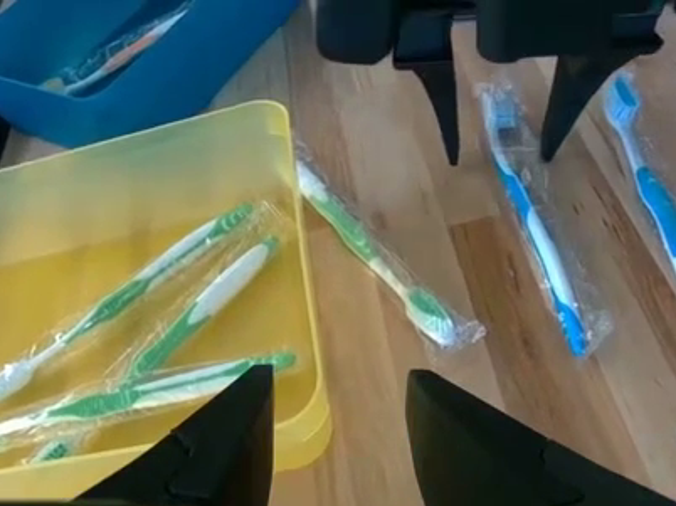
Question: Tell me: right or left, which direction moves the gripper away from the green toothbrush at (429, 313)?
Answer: Left.

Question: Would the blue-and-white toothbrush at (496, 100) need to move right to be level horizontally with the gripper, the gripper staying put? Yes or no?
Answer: No.

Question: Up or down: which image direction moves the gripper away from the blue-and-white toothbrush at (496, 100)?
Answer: Down.

